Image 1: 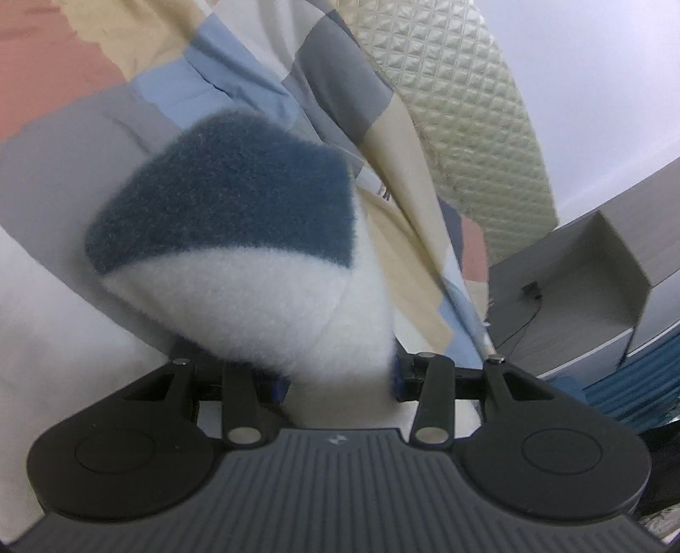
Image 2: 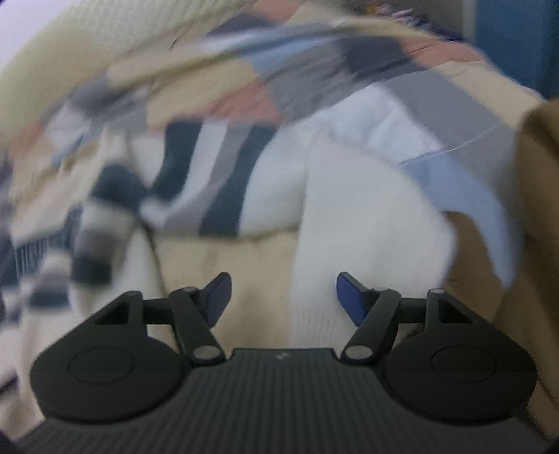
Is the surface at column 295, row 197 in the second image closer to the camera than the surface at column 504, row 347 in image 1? Yes
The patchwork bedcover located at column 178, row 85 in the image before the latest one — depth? Around 25.5 cm
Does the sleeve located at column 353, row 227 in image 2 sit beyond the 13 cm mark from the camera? Yes
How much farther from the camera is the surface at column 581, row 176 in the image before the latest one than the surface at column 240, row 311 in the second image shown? 87.1 cm
